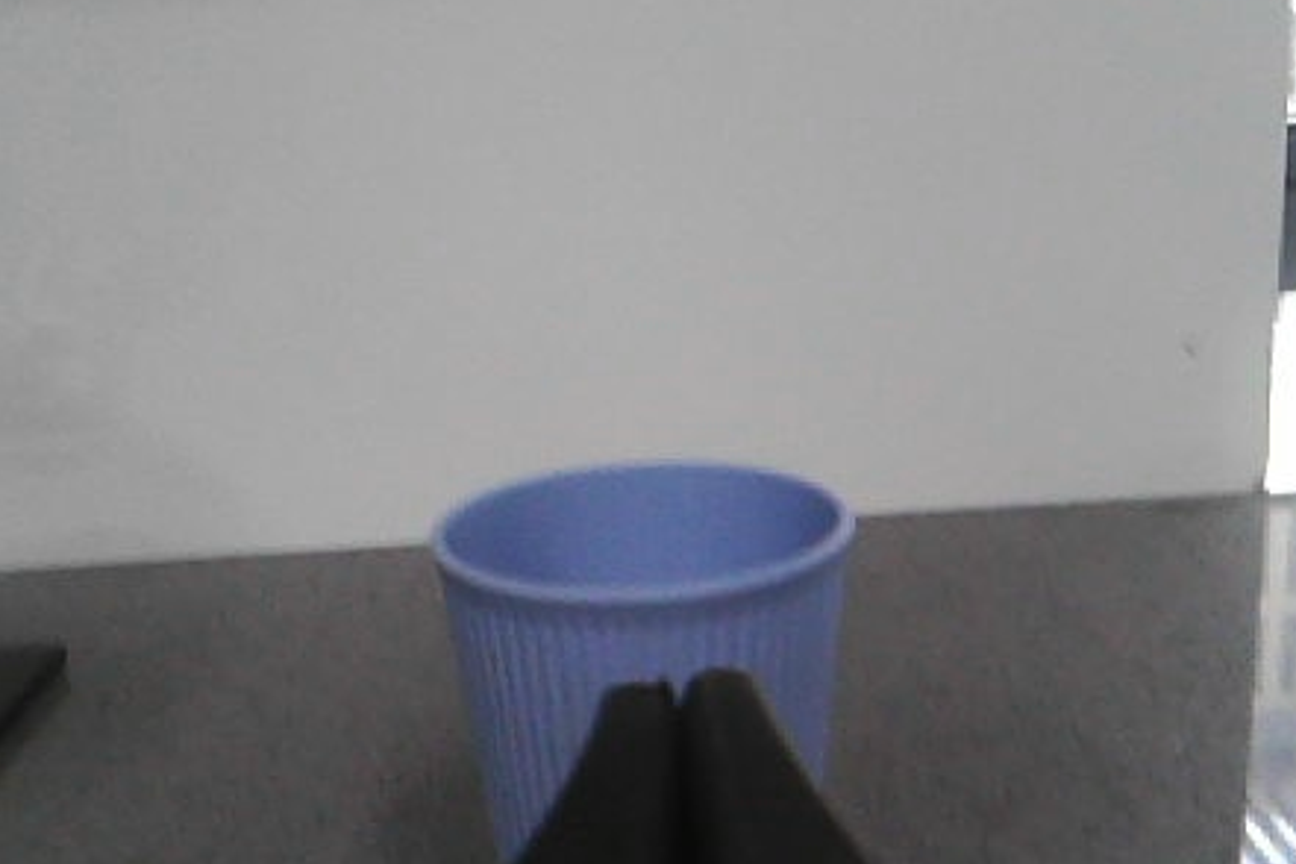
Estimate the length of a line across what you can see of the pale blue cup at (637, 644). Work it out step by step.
True size ≈ 7.4 cm
Edges: (463, 682), (843, 601)
Size in the image = √((843 − 463)² + (682 − 601)²) = 389 px
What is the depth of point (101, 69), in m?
0.54
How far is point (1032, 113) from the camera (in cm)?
57.0
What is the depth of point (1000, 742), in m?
0.42
